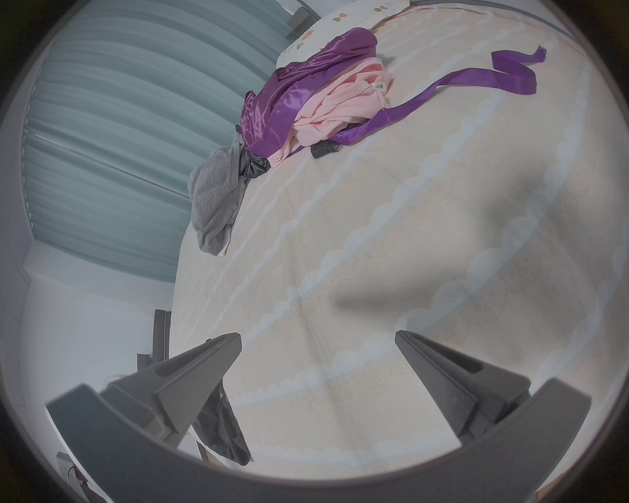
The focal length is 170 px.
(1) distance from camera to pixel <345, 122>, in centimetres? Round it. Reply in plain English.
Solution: That's 16 cm.
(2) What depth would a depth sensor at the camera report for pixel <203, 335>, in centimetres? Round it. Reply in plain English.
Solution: Somewhere near 35 cm.
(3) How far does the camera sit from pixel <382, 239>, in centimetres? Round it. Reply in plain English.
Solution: It's about 12 cm away.
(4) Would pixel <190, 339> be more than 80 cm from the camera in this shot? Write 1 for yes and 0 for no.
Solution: 0
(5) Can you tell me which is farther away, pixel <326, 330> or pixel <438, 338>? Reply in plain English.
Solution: It's pixel <326, 330>.
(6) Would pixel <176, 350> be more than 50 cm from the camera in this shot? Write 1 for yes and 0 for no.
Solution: 1
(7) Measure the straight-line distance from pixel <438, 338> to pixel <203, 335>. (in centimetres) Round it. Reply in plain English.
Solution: Roughly 46 cm.
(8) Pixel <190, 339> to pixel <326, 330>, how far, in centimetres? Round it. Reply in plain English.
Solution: Best guess: 56 cm.
